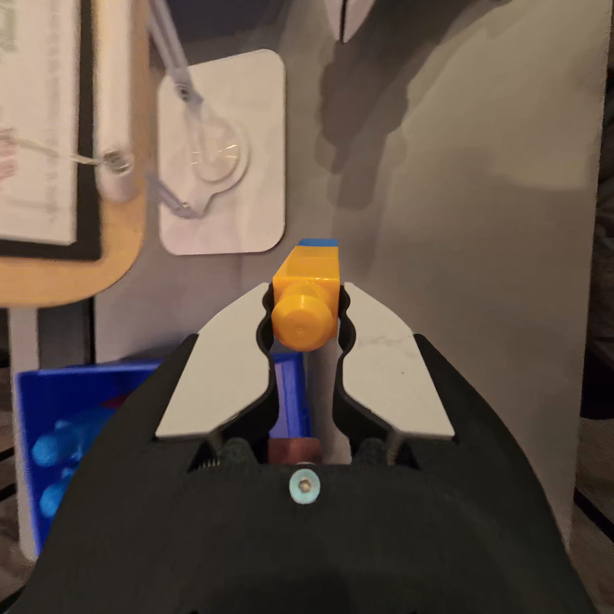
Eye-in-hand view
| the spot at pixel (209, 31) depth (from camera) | 310 mm |
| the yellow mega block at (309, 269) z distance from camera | 130 mm |
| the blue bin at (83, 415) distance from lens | 251 mm |
